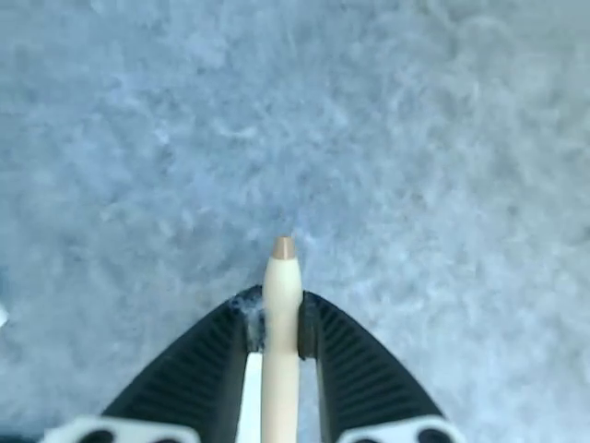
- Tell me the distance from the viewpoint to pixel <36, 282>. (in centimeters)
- around 14.0 cm
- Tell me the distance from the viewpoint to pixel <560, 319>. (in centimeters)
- around 14.3 cm
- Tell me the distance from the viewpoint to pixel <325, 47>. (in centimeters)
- around 10.9 cm
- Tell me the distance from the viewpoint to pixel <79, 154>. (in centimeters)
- around 12.3 cm
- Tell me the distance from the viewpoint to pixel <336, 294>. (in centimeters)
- around 14.0 cm
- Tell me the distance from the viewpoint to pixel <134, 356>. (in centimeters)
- around 15.1 cm
